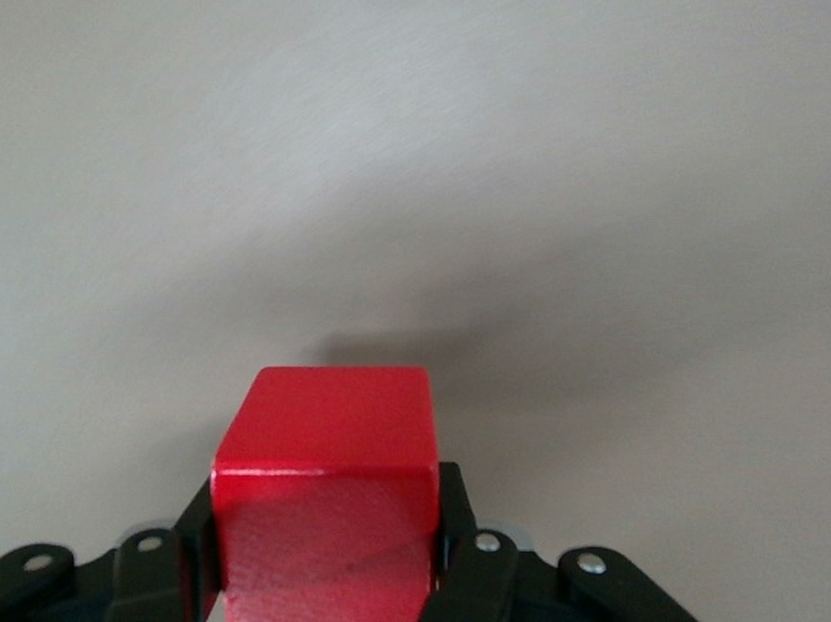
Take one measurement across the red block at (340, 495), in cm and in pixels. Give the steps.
Real size ~ 4.8 cm
Edges: (213, 495), (438, 495)
Apparent size = 438 - 213 = 225 px
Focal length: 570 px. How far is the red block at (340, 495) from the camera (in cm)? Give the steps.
Depth = focal length * real size / apparent size = 570 * 4.8 / 225 = 12.2 cm
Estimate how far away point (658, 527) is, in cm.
21.4
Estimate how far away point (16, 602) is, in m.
0.096
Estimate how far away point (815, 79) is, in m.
0.186
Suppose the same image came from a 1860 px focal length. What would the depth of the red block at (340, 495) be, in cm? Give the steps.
Depth = focal length * real size / apparent size = 1860 * 4.8 / 225 = 39.7 cm
